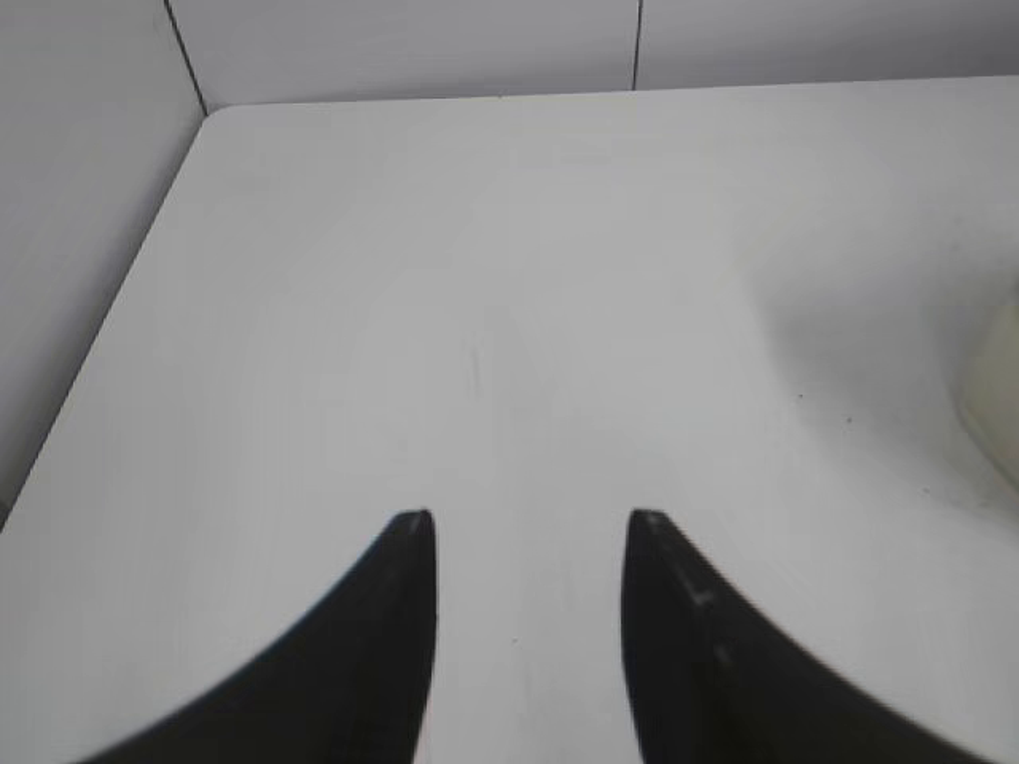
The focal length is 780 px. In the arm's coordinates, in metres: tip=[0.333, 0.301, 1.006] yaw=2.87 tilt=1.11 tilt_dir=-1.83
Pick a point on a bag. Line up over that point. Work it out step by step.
Bag: pixel (995, 390)
Where the gripper would land: below the picture
Gap right in the picture: about 0.238 m
Gap up in the picture: about 0.201 m
Picture right, in the arm's axes = (cos(yaw), sin(yaw)) = (cos(2.87), sin(2.87)) = (-0.963, 0.268)
Picture up, in the arm's axes = (-sin(yaw), cos(yaw)) = (-0.268, -0.963)
Move = gap right * picture right + gap up * picture up = 0.238 * (-0.963, 0.268) + 0.201 * (-0.268, -0.963) = (-0.283, -0.130) m
Target = tip + move = (0.333, 0.301) + (-0.283, -0.130) = (0.050, 0.171) m
Length of the move = sqrt((-0.283)^2 + (-0.130)^2) = 0.311 m
Lined up before the move (within 0.02 m)? 0.311 >= 0.02, so no
